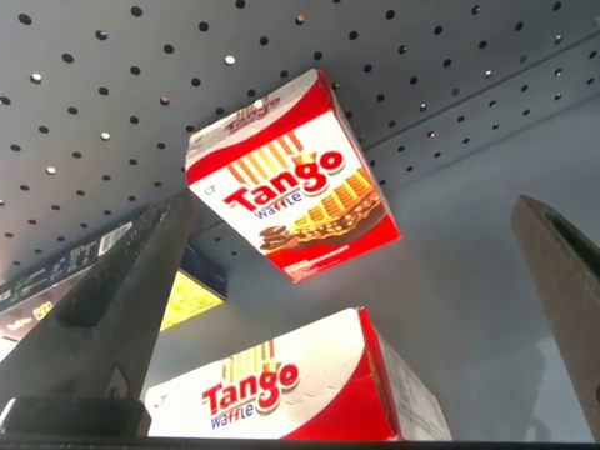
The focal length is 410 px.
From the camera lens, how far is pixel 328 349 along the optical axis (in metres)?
0.137

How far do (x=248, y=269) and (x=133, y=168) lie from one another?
13.5 cm

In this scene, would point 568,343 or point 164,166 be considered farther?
point 164,166

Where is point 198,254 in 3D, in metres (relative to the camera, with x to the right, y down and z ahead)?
(-0.090, 0.026, 0.370)

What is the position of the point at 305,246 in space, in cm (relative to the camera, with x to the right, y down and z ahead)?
(0.5, 1.6, 30.9)

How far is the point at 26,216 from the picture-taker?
318 mm

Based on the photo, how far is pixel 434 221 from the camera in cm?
31.6

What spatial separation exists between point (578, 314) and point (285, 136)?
0.584ft

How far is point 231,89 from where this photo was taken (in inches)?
10.65

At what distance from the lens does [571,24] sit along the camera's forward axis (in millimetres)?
266

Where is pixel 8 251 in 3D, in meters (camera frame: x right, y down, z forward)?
(-0.236, 0.022, 0.340)

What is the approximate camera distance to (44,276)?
0.334 meters

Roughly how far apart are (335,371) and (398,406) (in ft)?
0.075

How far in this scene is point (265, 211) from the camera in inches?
10.81

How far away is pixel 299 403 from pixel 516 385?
16.2cm

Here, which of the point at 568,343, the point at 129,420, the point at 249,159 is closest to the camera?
the point at 129,420

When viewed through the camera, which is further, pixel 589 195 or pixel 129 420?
pixel 589 195

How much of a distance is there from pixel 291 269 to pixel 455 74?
7.41 inches

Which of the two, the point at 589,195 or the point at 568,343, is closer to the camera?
the point at 568,343

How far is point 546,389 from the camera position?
0.219 meters

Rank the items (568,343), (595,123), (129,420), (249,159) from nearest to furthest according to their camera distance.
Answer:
(129,420) < (568,343) < (249,159) < (595,123)

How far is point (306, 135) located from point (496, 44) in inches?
5.92

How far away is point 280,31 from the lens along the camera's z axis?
0.812 ft
